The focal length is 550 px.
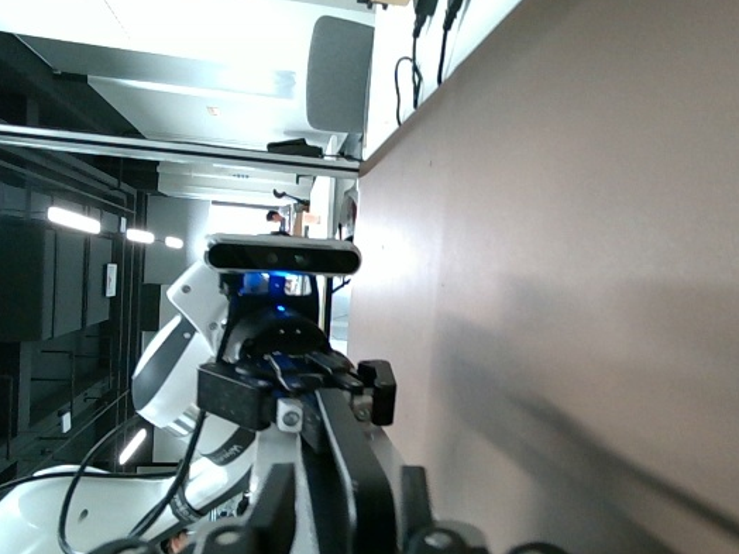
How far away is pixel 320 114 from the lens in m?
2.207

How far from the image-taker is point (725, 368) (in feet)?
0.732

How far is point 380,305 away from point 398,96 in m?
0.373

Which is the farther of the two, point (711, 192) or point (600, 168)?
point (600, 168)

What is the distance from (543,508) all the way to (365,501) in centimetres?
28.0

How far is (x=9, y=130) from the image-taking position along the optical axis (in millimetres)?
1258

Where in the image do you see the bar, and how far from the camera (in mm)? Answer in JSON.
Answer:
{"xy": [354, 451], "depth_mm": 156}

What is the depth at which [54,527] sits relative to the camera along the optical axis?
530 millimetres

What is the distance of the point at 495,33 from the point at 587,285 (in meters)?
0.300

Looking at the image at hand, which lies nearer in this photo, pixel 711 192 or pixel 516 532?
pixel 711 192

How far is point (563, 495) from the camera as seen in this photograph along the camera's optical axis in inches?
13.47

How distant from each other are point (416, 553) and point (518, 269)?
348mm

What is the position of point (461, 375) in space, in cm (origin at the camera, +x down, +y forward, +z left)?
(10.0, 54.6, -9.3)

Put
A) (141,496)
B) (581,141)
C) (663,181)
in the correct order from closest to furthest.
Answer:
(663,181)
(581,141)
(141,496)

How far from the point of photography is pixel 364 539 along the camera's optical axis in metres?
0.131

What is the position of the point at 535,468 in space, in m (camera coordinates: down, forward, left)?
(0.137, 0.381, -0.119)

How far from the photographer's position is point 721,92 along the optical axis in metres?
0.239

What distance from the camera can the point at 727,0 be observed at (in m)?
0.240
